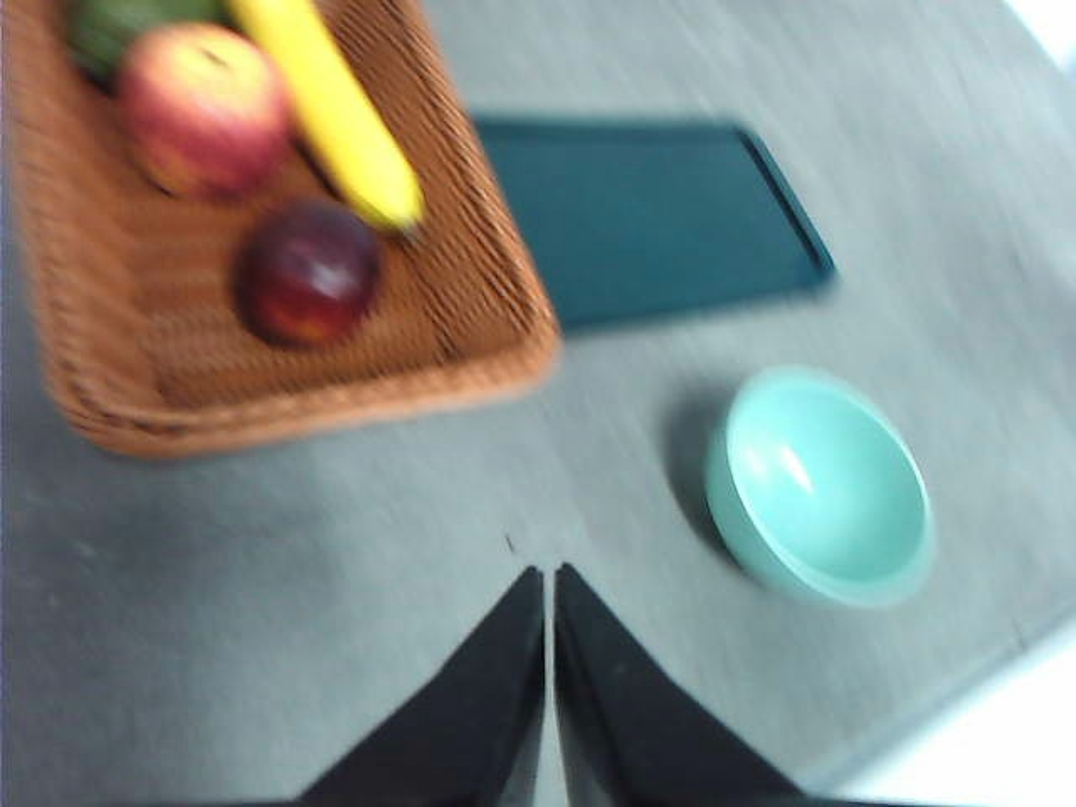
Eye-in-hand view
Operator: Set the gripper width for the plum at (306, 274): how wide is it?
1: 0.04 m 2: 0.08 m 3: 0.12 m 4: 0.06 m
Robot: 4
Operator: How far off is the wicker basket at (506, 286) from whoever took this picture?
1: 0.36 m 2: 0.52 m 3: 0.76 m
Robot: 1
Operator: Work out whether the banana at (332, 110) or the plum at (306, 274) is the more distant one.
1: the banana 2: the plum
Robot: 1
